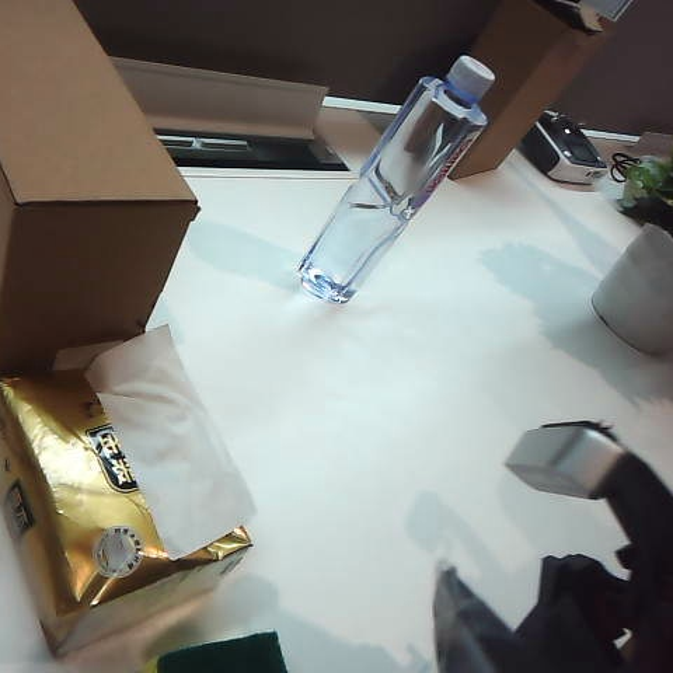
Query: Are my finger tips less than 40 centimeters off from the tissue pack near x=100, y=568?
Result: yes
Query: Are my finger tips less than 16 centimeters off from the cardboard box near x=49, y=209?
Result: no
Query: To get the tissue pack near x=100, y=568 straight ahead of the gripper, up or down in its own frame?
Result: down
